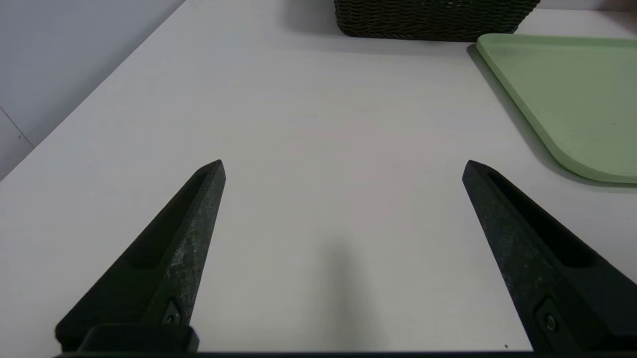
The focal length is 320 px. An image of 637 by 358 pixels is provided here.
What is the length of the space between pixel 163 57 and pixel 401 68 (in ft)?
0.90

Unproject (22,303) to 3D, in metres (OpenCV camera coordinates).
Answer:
(-0.159, 0.069, 0.173)

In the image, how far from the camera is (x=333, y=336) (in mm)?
162

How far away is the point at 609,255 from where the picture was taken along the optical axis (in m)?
0.19

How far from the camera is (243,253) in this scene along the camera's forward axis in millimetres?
195

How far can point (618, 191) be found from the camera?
230mm

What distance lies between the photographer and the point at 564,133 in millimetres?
273

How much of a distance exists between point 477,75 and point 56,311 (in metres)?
0.40

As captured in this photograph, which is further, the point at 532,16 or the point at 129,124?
the point at 532,16

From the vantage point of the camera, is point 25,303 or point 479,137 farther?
point 479,137

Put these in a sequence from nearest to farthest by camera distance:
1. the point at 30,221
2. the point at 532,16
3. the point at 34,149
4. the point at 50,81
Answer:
the point at 30,221, the point at 34,149, the point at 50,81, the point at 532,16

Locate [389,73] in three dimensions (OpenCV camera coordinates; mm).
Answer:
(80, -111, 345)

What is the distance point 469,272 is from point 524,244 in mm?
114

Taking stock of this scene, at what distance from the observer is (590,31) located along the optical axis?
0.46m

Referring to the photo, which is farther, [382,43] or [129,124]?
[382,43]

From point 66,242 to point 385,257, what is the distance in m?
0.20

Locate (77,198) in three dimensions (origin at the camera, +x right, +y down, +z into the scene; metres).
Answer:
(-0.169, 0.015, 0.225)

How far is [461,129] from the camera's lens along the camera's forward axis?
10.97 inches

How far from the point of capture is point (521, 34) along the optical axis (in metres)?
0.45

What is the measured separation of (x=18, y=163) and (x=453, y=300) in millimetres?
346

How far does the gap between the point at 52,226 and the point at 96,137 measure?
93 mm

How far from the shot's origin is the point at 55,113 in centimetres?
30.4

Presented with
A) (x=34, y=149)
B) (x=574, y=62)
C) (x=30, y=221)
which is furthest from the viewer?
(x=574, y=62)
